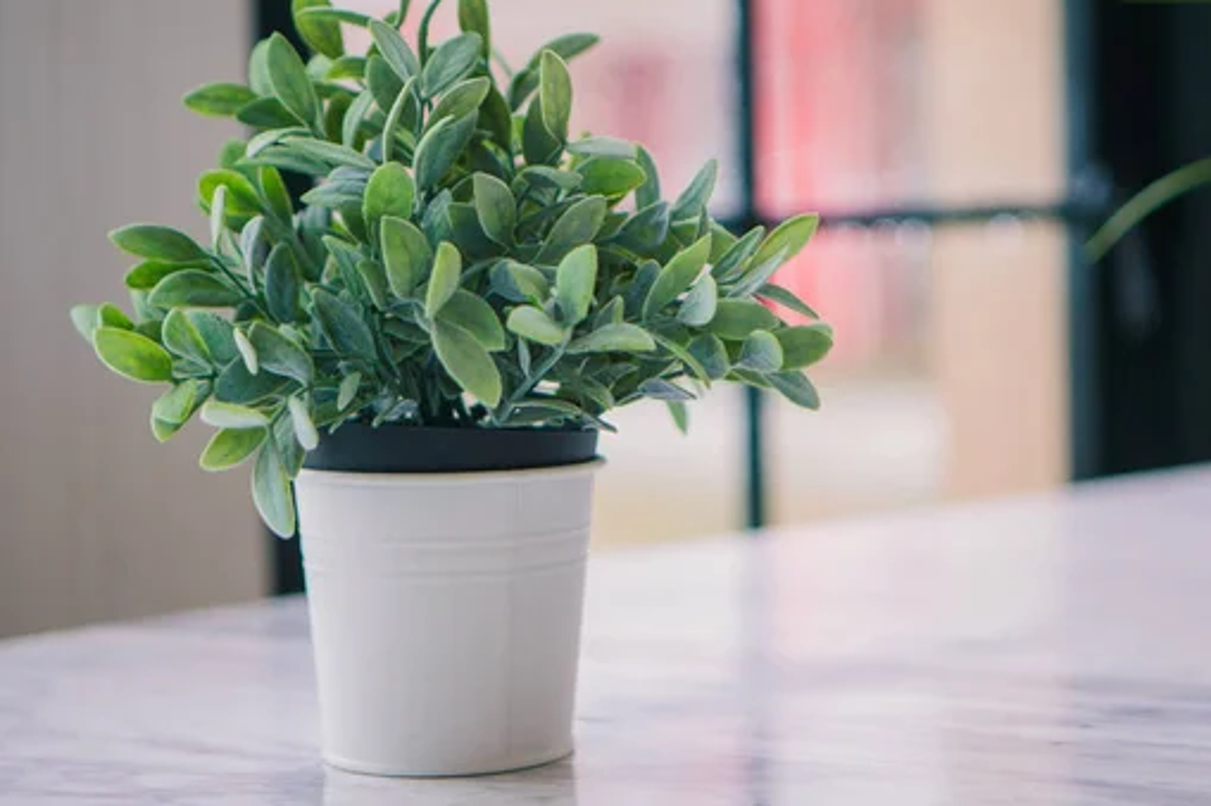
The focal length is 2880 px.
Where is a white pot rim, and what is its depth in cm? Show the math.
Pixel: (448, 476)
Edge pixels: (300, 479), (603, 464)
Size in pixels = √((603 − 300)² + (479 − 464)²) = 303 px
Physical size ≈ 10.9 cm
Depth = focal length × physical size / size in pixels = 2880 × 10.9 / 303 = 103.6 cm
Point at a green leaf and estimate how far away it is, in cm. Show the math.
Pixel: (327, 153)
Edge pixels: (284, 141), (374, 165)
Size in pixels = √((374 − 284)² + (165 − 141)²) = 93 px
Physical size ≈ 3.3 cm
Depth = focal length × physical size / size in pixels = 2880 × 3.3 / 93 = 102.2 cm
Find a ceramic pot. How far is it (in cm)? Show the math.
Pixel: (446, 595)
Edge pixels: (438, 773), (453, 431)
Size in pixels = √((453 − 438)² + (773 − 431)²) = 342 px
Physical size ≈ 12.3 cm
Depth = focal length × physical size / size in pixels = 2880 × 12.3 / 342 = 103.6 cm
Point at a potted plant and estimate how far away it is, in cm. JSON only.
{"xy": [436, 357], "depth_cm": 103.2}
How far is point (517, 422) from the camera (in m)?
1.042
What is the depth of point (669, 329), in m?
1.028
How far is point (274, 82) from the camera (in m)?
1.048
